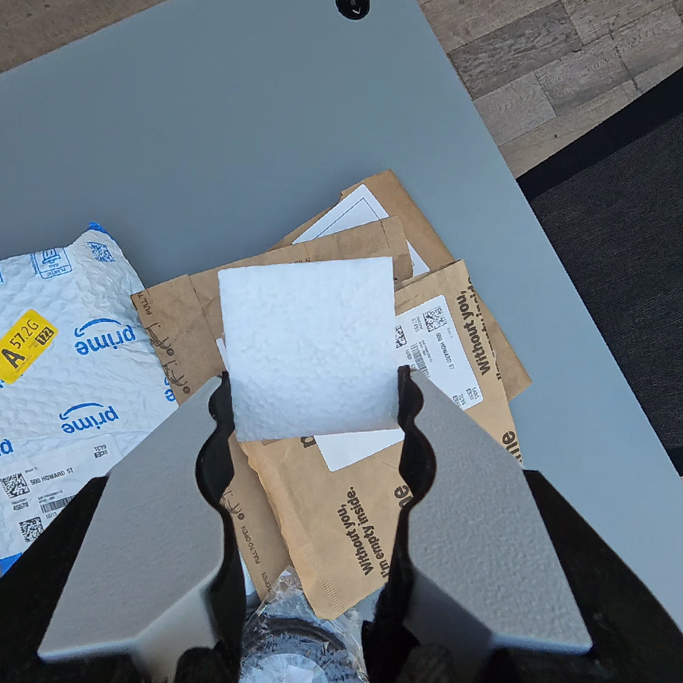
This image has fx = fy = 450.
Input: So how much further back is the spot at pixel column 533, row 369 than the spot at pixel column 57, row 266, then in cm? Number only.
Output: 14.5
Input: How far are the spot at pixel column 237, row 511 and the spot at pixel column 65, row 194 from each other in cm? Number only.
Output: 33.0
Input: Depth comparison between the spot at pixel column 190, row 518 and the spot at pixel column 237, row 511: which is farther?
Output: spot at pixel column 237, row 511
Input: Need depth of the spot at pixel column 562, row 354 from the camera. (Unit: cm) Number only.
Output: 49.4
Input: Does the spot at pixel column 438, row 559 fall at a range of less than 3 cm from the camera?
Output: no
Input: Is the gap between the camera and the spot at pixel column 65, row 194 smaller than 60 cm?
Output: yes
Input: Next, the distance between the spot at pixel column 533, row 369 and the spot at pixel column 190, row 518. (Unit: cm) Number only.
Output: 46.9
